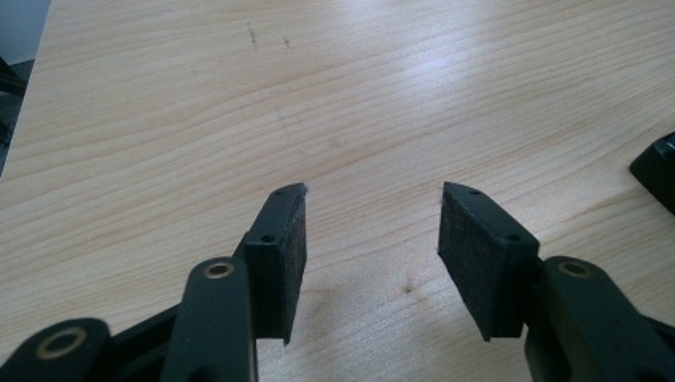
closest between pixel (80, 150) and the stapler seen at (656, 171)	the stapler seen at (656, 171)
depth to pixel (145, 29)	25.9 cm
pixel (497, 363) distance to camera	11.4 cm
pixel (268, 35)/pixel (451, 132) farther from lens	pixel (268, 35)
